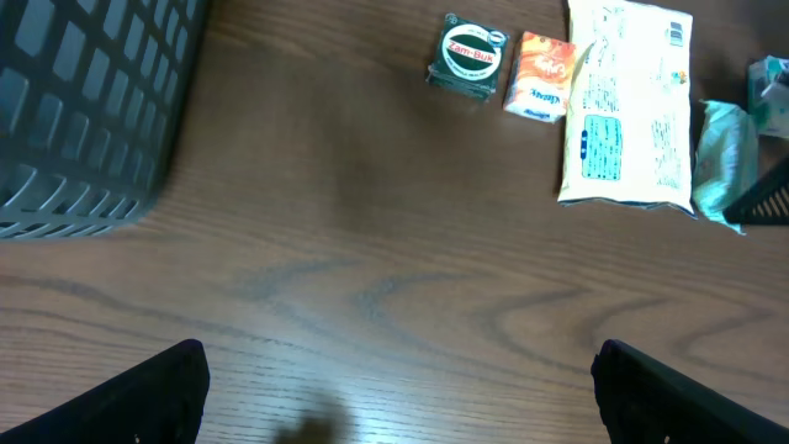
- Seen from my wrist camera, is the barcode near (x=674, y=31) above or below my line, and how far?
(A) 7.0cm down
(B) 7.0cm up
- B
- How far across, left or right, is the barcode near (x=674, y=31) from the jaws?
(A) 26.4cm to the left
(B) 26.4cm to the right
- B
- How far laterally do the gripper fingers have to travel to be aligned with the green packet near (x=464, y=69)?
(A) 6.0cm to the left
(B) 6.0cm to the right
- B
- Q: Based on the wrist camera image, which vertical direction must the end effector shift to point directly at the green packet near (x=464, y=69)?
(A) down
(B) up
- B
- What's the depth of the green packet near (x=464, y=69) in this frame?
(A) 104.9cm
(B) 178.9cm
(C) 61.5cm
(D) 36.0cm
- D
